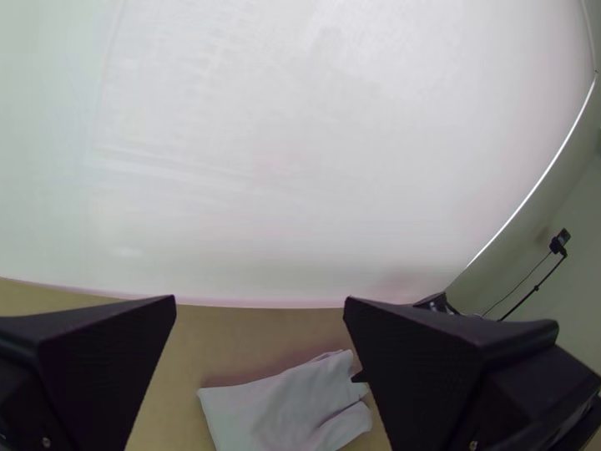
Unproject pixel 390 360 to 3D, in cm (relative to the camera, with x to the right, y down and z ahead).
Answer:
(2.7, 3.9, 7.6)

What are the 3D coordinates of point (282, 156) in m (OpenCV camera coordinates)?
(-0.023, -0.094, 0.389)

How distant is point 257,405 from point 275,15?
552 millimetres

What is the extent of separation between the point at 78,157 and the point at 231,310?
399mm

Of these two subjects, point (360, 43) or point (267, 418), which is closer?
point (360, 43)

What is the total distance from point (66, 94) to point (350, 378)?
67.3cm

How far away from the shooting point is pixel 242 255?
0.50 m

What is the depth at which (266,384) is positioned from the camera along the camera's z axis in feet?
1.46

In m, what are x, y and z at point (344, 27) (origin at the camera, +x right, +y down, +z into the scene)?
(0.061, -0.235, 0.283)

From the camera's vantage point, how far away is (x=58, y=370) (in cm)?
3.6

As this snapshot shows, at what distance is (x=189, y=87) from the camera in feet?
0.90

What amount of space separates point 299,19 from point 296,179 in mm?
231

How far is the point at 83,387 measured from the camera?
0.138 ft

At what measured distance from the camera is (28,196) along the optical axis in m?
0.26

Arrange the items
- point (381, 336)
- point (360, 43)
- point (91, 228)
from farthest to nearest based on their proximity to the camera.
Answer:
point (91, 228), point (360, 43), point (381, 336)

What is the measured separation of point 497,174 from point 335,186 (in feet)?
1.79

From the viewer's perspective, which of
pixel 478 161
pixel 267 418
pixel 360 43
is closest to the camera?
pixel 360 43

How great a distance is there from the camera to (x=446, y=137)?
1.571 ft

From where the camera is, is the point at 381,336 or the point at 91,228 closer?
the point at 381,336

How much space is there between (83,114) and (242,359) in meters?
0.46

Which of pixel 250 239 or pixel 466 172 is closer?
pixel 250 239

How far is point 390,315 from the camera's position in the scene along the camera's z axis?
3.10 inches

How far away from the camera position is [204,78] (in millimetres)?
275
